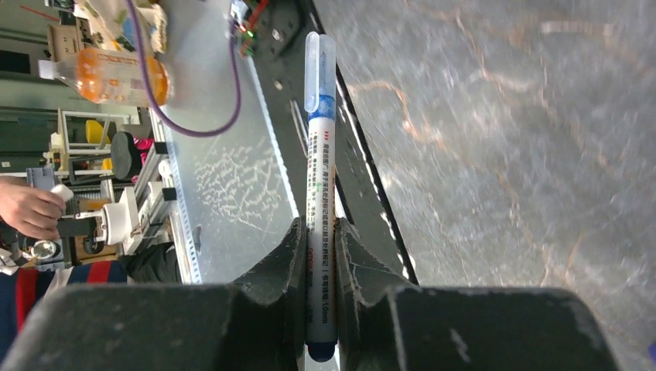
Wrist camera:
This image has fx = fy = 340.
Input: Let me know the depth of the spot at pixel x=29, y=217. Reply in plain English.
Output: It's about 55.8 cm away.
Input: Who's farther from the camera here, the spot at pixel x=475, y=23 or the spot at pixel x=18, y=212? Reply in plain English.
Output: The spot at pixel x=18, y=212 is more distant.
Input: What's the z-distance of the spot at pixel x=457, y=28 from the camera? Reply in plain English.
Output: Somewhere near 22.7 cm.
Input: Assess if the spot at pixel x=112, y=151 is at a larger distance from the camera than the spot at pixel x=229, y=14. Yes or no?
Output: yes
Input: Range to the spot at pixel x=195, y=38? Reply in plain English.
Output: Estimated at 56.9 cm.
Input: Could you tell me how far apart the spot at pixel x=457, y=28 and the spot at pixel x=195, y=38 really are? Reply in plain English.
Output: The distance is about 48.7 cm.
